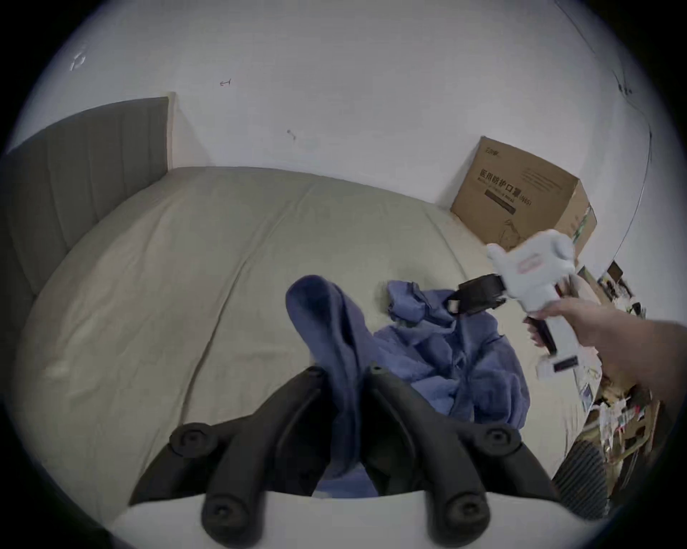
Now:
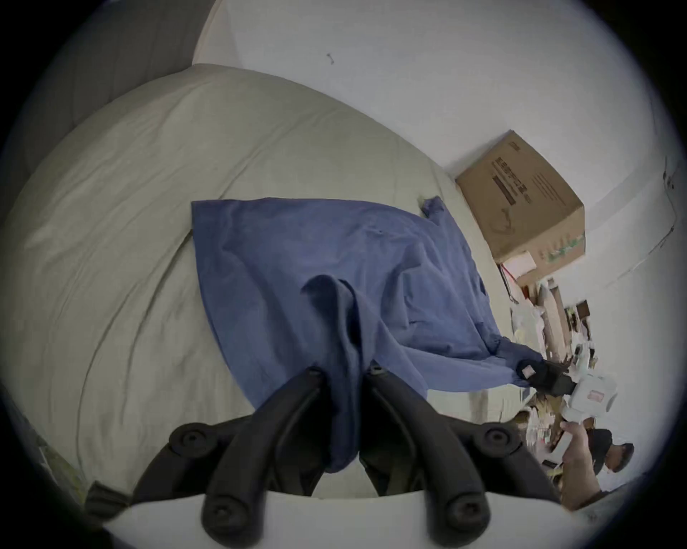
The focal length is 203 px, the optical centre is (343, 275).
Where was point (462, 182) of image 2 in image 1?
[458, 208]
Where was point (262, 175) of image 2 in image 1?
[252, 291]
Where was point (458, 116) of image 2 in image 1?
[431, 146]
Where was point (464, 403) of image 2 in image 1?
hidden
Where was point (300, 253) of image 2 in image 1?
hidden
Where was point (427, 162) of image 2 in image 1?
[418, 203]
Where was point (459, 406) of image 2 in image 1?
hidden
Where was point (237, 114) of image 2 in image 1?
[217, 222]
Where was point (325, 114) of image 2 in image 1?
[305, 193]
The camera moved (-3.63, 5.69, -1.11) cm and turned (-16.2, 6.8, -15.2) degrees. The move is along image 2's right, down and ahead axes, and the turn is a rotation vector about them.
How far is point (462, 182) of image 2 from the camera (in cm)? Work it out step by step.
In image 1: (458, 208)
Lens distortion: too large to triangulate
Estimated depth ≈ 97.3 cm
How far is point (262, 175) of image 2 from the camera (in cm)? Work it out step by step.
In image 1: (252, 291)
Lens distortion: too large to triangulate
Estimated depth ≈ 26.2 cm
